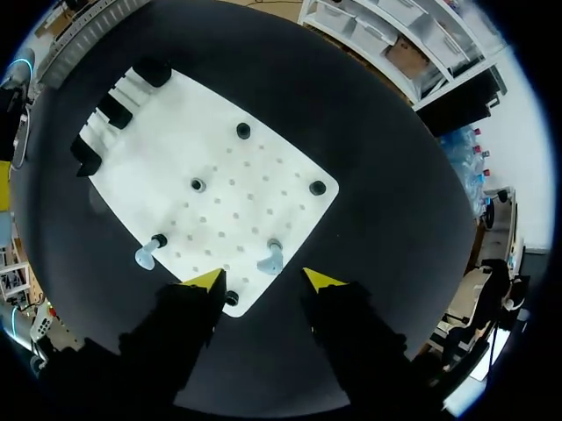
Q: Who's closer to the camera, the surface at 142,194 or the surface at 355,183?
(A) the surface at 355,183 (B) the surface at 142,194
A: B
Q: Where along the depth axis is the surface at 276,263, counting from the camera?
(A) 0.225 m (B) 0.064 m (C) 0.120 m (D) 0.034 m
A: C
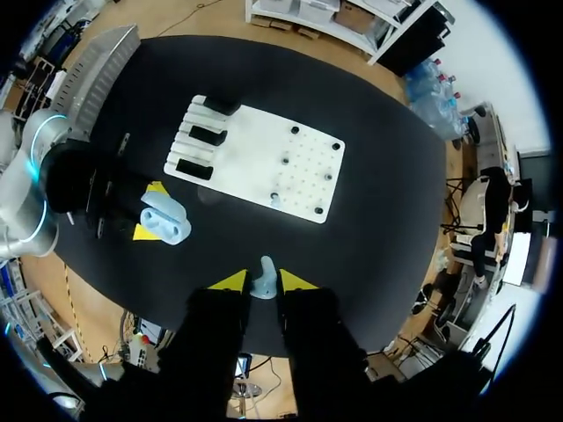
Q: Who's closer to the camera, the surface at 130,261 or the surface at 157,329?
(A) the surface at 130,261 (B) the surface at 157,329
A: A
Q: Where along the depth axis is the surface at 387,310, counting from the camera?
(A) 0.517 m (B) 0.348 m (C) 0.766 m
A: B
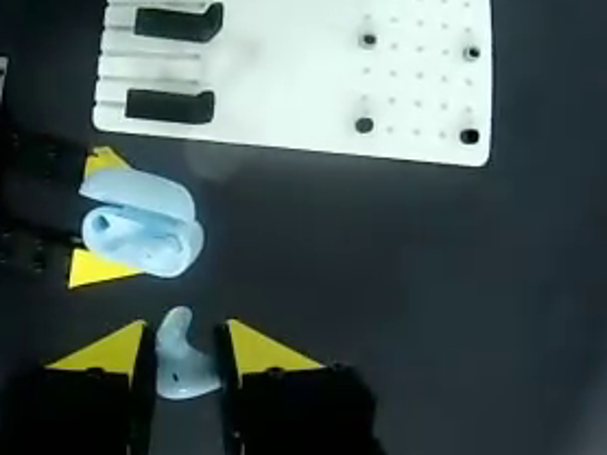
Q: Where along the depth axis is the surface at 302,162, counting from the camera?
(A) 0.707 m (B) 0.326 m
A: B
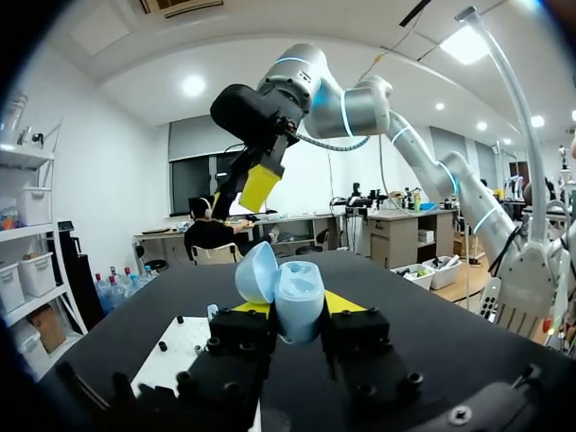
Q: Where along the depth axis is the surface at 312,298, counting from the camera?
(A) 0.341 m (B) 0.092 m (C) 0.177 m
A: B
